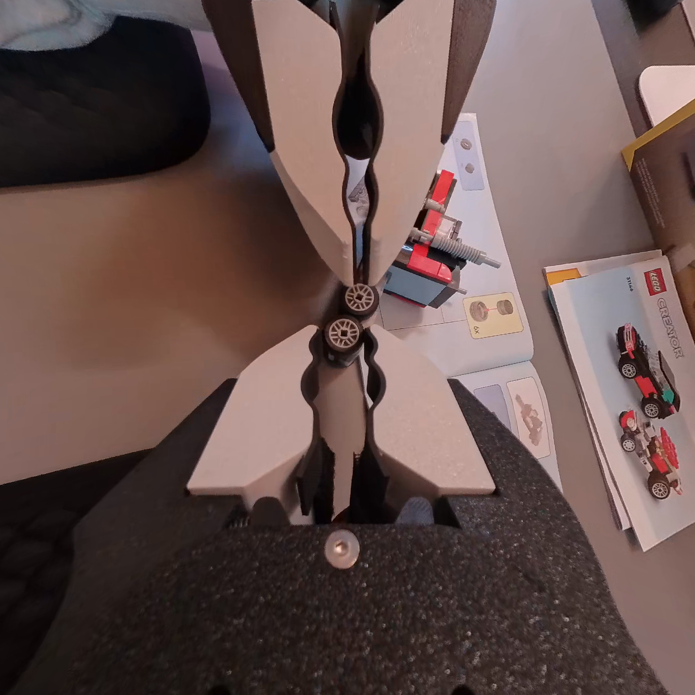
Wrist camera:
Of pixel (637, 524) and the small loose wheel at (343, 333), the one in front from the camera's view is the small loose wheel at (343, 333).
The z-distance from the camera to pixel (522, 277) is 220 mm.
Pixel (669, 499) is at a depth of 216 mm.
